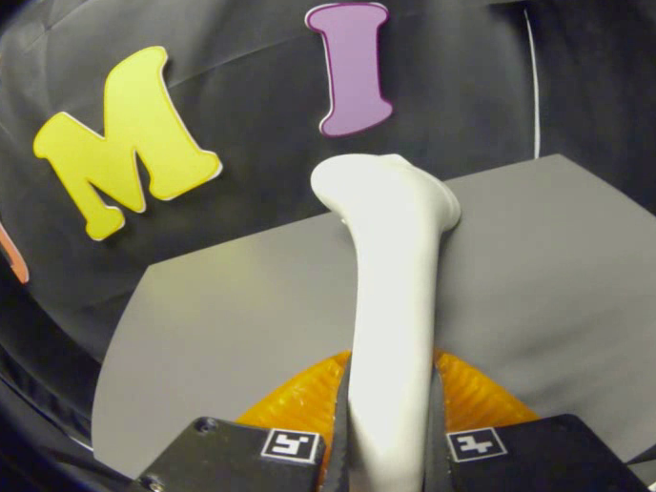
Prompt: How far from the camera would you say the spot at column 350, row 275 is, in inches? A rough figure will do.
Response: Close to 9 inches.

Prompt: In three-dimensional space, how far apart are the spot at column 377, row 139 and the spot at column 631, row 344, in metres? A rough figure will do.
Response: Roughly 0.53 metres.

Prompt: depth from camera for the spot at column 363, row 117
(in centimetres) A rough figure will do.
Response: Roughly 51 centimetres.

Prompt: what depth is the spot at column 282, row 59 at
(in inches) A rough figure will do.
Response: It's about 17 inches away.

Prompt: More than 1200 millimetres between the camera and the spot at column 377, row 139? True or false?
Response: False

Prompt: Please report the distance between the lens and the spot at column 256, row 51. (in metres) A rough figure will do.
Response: Close to 0.40 metres.

